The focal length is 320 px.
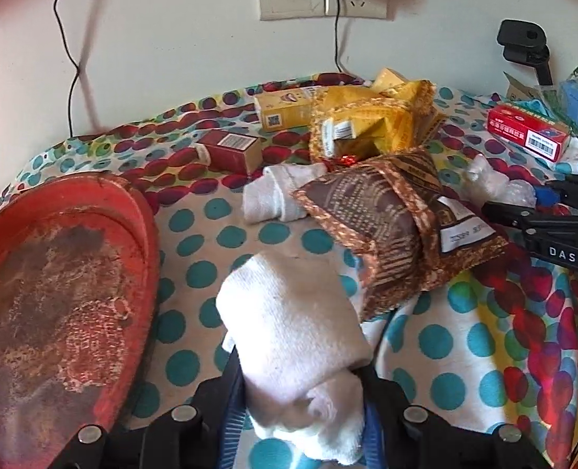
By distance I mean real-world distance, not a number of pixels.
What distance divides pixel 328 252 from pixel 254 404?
0.530ft

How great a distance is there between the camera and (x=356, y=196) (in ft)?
0.66

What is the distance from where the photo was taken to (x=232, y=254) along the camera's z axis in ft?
0.79

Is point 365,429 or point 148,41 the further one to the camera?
point 148,41

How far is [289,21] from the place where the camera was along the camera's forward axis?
1.174 feet

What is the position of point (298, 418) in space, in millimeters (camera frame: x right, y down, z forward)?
(2, 51, 79)

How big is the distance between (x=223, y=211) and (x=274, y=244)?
60 millimetres

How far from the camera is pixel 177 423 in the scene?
0.07m

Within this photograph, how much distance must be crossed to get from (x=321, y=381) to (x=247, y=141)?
0.26m

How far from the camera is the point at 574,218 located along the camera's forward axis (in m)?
0.16

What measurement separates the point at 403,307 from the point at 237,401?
0.14m

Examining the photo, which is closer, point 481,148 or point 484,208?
point 484,208

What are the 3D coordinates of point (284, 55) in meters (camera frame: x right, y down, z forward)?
(-0.008, -0.247, 0.393)

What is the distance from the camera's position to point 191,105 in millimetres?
419

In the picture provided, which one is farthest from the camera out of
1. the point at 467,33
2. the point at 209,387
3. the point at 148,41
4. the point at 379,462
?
the point at 467,33

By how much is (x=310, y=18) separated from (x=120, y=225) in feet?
1.12

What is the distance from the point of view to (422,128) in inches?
11.62

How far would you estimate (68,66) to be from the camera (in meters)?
0.33

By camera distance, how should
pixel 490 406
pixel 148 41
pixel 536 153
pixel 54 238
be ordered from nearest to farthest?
pixel 490 406 < pixel 54 238 < pixel 536 153 < pixel 148 41

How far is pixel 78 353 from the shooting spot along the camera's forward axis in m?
0.19

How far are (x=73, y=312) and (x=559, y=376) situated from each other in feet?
1.20

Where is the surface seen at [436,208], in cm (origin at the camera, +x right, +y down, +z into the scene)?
(8.5, -1.6, 17.2)

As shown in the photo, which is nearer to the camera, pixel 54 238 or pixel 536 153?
pixel 54 238
